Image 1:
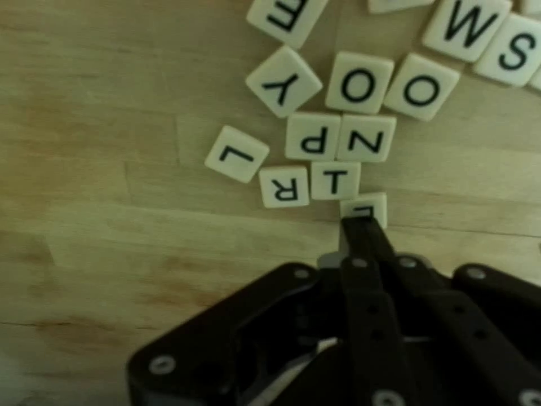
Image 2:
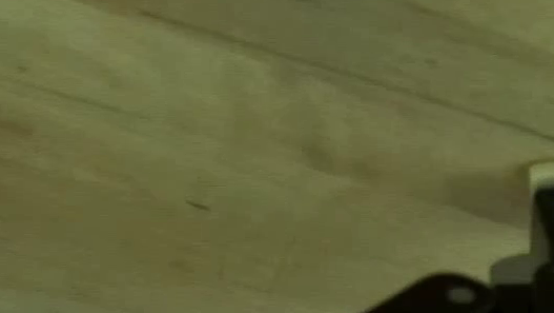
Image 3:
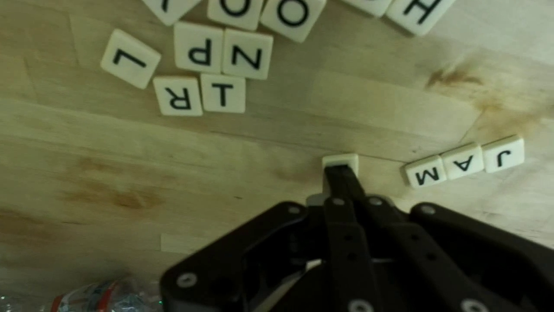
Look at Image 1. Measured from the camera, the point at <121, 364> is 10.6in away.
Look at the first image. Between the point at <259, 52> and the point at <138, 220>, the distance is 3.7in.
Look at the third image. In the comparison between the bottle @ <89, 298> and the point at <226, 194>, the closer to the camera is the point at <226, 194>.
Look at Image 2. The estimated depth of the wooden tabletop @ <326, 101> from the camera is 6.1in.
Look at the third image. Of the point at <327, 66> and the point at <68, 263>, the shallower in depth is the point at <327, 66>.
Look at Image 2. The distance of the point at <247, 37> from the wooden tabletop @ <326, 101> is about 0.8in.
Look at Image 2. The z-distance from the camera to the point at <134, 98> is 6.4in.
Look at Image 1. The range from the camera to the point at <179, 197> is 6.8in.
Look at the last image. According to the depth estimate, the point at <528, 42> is 5.0in from the camera.
